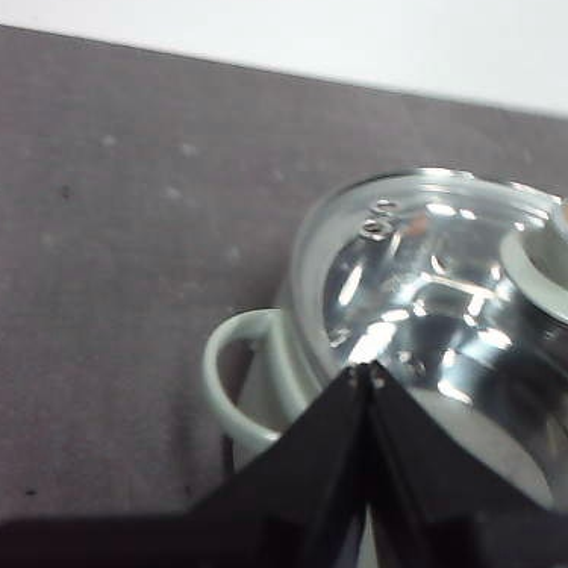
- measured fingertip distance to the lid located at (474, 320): 26.1 centimeters.
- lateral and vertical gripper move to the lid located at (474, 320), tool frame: Right 6.2 centimeters and down 10.3 centimeters.
